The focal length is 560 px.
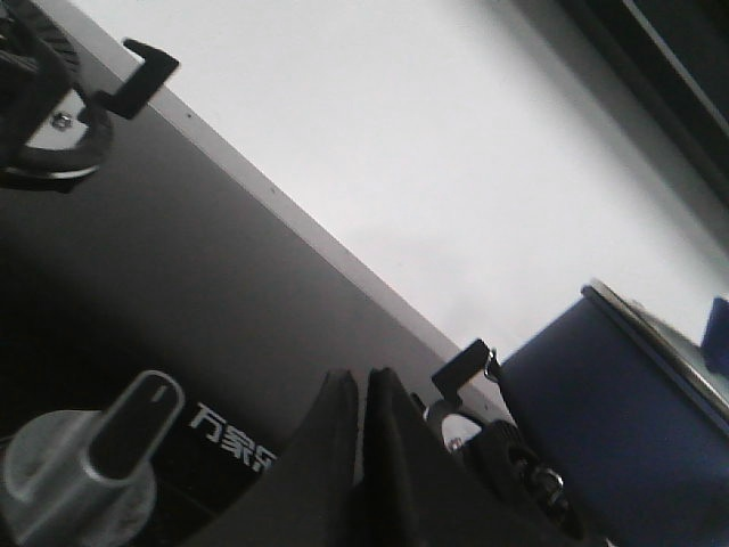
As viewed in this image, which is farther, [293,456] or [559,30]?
[559,30]

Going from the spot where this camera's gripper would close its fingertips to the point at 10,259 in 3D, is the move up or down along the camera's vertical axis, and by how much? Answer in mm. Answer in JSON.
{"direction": "up", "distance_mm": 30}

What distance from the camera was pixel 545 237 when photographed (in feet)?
1.963

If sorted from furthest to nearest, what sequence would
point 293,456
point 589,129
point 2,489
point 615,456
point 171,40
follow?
point 589,129
point 171,40
point 615,456
point 2,489
point 293,456

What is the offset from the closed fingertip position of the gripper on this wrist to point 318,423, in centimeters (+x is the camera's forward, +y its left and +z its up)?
(-2.8, 0.7, 0.6)

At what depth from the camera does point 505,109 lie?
21.55 inches

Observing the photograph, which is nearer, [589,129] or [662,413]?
[662,413]

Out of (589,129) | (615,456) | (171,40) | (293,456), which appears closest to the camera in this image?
(293,456)

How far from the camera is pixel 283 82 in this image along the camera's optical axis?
0.535m

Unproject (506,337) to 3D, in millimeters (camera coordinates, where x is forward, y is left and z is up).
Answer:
(644, -161, -100)

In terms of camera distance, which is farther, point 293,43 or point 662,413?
point 293,43

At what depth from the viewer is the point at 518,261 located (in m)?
0.609

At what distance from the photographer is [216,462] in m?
0.222

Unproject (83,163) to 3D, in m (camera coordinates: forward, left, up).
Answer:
(0.293, 0.146, 0.045)

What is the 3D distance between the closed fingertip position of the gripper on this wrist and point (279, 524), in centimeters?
5.4

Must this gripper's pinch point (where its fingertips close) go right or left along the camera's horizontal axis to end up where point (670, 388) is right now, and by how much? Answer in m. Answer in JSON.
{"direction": "right", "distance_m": 0.152}

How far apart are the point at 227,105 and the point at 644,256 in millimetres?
462

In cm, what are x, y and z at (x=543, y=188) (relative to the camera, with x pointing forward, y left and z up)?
(57.8, -18.3, 6.4)

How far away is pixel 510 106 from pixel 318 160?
19.5cm

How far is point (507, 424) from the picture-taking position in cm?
38.0

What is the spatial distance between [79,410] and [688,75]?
1.652ft

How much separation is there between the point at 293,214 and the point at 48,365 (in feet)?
1.167

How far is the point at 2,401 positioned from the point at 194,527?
0.073 m

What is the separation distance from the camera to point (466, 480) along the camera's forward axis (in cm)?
7.4

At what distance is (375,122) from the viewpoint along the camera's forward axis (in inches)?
21.66

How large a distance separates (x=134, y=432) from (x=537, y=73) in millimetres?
492

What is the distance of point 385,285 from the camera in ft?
1.987
